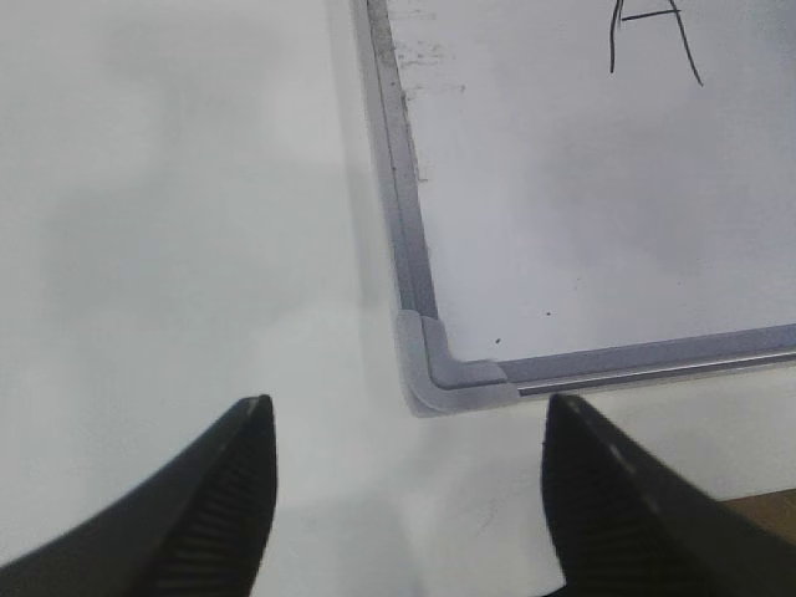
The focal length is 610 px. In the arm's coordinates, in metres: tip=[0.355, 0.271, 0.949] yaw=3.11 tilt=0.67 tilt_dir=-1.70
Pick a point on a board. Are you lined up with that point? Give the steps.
Board: pixel (463, 377)
Spot straight below the gripper: (376, 456)
Gap right in the image ≈ 0.038 m
Gap up in the image ≈ 0.033 m
Image right, in the arm's axes = (cos(yaw), sin(yaw)) = (cos(3.11), sin(3.11)) = (-1.000, 0.032)
Image up, in the arm's axes = (-sin(yaw), cos(yaw)) = (-0.032, -1.000)
Move = gap right × image right + gap up × image up = 0.038 × (-1.000, 0.032) + 0.033 × (-0.032, -1.000) = (-0.039, -0.032) m
New position = tip + move = (0.355, 0.271) + (-0.039, -0.032) = (0.316, 0.239) m
Length of the move = √((-0.039)² + (-0.032)²) = 0.050 m
Lined up (within 0.02 m)? 0.050 ≥ 0.02, so no
